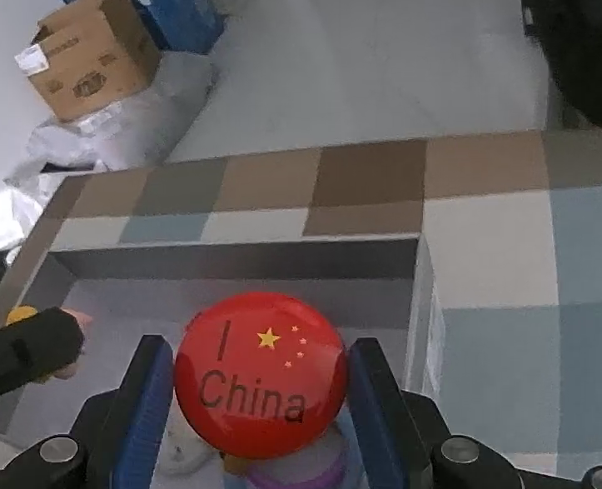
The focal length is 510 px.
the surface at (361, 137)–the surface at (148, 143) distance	0.44 m.
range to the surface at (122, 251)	0.21 m.
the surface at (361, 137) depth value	0.93 m.
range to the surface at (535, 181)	0.23 m.
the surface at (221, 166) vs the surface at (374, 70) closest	The surface at (221, 166).
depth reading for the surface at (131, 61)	1.02 m.
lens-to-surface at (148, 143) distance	1.03 m.
